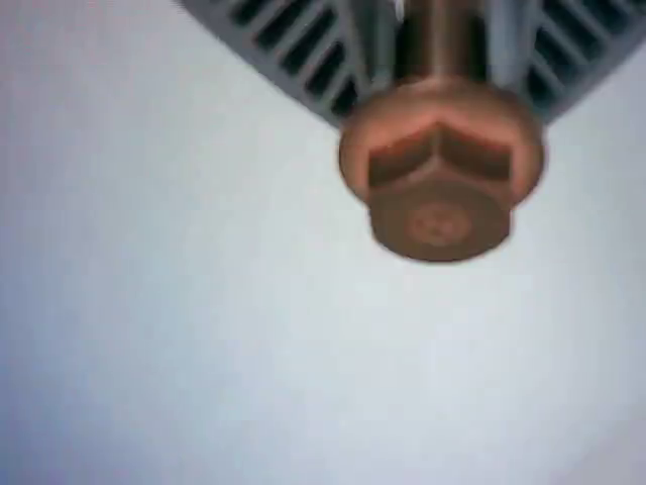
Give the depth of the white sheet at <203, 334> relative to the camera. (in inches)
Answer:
12.4 in.
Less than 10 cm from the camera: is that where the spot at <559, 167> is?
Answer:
No.
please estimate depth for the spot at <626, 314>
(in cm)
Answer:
24.4 cm.
